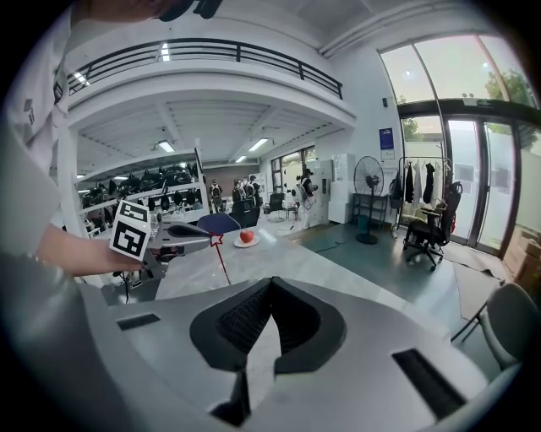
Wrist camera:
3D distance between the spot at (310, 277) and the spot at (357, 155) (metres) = 3.3
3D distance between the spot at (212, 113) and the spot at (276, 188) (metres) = 3.3
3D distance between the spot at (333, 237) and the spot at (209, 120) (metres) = 3.5
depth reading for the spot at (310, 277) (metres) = 0.4
